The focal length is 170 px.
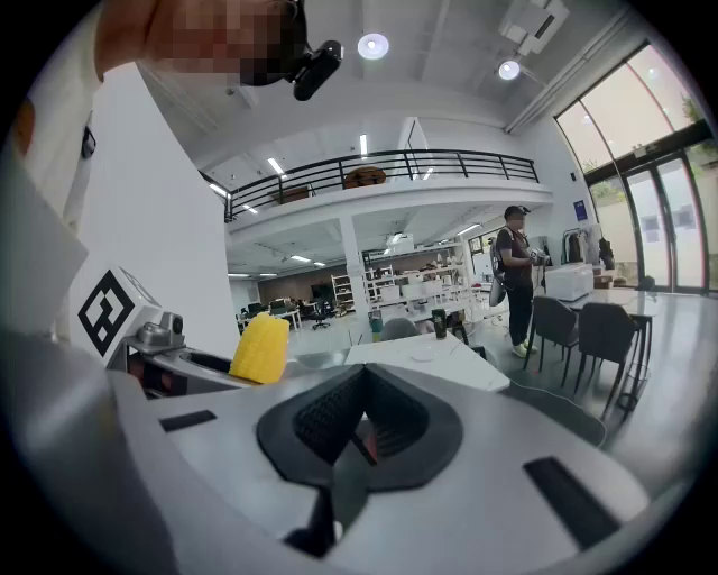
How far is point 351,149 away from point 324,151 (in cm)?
88.5

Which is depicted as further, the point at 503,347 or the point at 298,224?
the point at 298,224

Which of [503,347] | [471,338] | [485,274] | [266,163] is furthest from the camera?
[485,274]

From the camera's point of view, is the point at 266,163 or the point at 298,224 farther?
the point at 266,163

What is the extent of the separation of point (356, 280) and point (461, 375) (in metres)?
2.337

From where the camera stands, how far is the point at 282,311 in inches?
224.92

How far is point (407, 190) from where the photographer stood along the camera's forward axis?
2.703m

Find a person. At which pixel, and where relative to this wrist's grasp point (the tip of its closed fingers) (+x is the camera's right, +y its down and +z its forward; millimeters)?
(515, 281), offset (1597, -60, 1339)

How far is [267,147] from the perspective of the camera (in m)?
3.958

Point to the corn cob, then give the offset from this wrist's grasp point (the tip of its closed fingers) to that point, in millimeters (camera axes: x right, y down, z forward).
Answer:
(259, 348), offset (-90, 9, 31)

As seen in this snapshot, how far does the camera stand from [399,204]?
278.5cm

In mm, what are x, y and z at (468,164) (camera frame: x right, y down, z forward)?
(2260, -2557, 2924)

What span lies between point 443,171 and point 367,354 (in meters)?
3.754

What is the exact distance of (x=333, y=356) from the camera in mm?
3036

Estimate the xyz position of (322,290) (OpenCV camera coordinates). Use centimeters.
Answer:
(-166.8, 32.9, 665.8)

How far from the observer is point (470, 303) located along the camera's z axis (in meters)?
2.910

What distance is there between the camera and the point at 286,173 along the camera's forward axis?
2984 mm

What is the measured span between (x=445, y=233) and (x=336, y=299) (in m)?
4.942

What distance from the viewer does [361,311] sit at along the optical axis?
9.261 feet
